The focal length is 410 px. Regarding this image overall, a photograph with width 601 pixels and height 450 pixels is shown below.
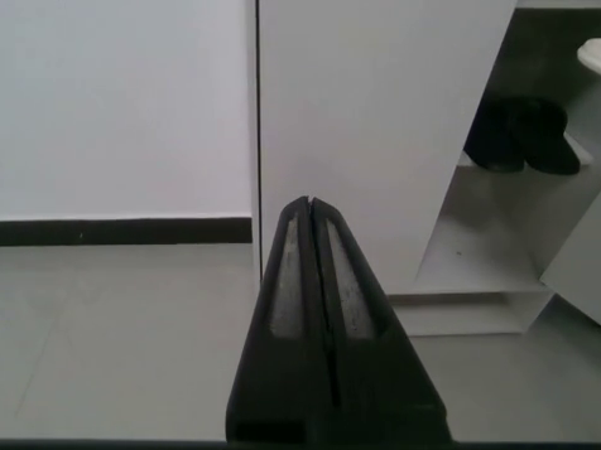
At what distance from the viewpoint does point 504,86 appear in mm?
693

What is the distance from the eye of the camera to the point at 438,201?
0.523 m

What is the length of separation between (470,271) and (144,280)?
585 millimetres

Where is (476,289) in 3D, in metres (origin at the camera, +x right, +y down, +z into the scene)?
(0.271, 0.100, 0.659)

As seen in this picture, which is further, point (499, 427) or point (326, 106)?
point (499, 427)

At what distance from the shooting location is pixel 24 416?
0.595 meters

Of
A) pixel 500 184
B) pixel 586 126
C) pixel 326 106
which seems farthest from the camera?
pixel 500 184

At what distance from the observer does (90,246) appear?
0.842 m

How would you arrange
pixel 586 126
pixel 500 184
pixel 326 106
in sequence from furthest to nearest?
pixel 500 184 > pixel 586 126 > pixel 326 106

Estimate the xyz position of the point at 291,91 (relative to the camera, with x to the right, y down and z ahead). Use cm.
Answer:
(-1.0, -12.9, 40.1)

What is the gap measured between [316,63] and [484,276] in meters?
0.465

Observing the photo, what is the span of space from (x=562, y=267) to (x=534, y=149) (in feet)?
0.616

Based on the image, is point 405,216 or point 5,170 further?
point 5,170

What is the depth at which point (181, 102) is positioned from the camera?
2.203 ft

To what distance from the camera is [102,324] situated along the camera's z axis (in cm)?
71.5

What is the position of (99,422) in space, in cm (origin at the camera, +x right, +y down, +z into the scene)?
(-29.9, 29.5, 59.5)

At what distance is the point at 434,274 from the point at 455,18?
1.323 feet

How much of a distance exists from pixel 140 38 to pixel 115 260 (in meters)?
0.434

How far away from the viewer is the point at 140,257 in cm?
82.9

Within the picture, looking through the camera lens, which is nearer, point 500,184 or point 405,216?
point 405,216

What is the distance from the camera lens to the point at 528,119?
61.3 cm

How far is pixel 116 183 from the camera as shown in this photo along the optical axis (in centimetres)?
76.2

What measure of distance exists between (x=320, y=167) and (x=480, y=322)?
475 millimetres
